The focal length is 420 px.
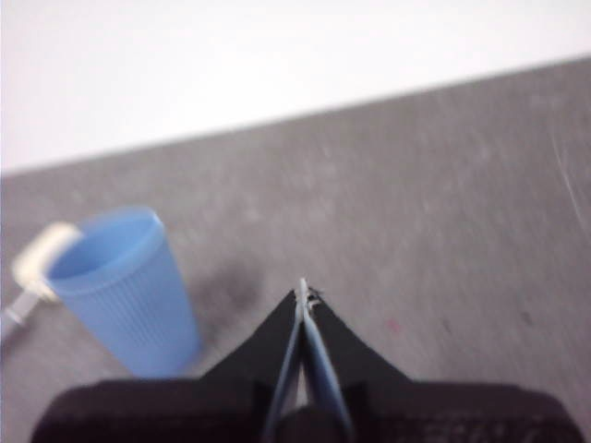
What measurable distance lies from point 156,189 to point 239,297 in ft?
1.048

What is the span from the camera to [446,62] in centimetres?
67.2

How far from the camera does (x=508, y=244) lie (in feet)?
1.100

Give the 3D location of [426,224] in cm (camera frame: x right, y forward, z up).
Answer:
(11.3, 38.3, -0.4)

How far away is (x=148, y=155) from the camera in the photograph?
0.751 meters

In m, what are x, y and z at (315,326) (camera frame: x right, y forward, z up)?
(0.003, 0.103, -0.026)

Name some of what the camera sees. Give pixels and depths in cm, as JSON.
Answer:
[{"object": "cup", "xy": [126, 296], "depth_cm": 26.2}]

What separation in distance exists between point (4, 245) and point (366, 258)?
51.2 cm

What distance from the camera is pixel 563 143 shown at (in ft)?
1.454

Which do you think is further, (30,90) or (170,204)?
(30,90)

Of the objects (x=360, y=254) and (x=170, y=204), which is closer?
(x=360, y=254)

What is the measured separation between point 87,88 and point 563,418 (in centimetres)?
86.7

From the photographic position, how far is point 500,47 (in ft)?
2.138

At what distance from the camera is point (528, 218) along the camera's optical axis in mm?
356

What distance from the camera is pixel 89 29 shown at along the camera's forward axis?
0.701m

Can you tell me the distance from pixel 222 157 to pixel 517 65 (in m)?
0.491

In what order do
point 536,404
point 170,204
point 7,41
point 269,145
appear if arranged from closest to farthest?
point 536,404
point 170,204
point 269,145
point 7,41

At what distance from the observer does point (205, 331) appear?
0.337m
